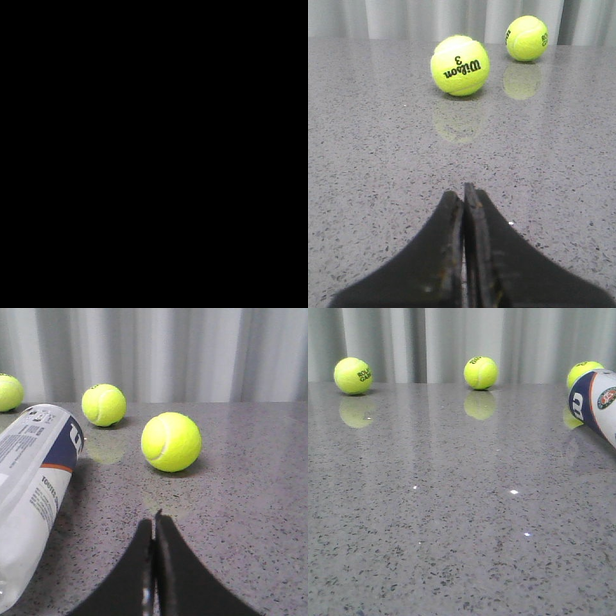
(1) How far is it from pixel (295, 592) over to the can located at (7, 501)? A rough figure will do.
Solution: Best guess: 189 millimetres.
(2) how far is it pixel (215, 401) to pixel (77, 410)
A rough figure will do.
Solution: My estimate is 284 millimetres.
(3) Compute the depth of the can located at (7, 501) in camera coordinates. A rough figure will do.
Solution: Roughly 184 millimetres.
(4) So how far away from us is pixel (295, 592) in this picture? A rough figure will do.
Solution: The camera is 211 millimetres from pixel (295, 592).
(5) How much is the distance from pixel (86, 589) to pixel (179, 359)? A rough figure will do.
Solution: Estimated: 520 millimetres.
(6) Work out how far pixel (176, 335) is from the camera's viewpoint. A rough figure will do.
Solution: About 607 millimetres.
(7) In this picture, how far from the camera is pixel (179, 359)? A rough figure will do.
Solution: Approximately 631 millimetres.
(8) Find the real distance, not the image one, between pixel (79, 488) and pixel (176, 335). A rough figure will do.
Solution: Just about 409 millimetres.
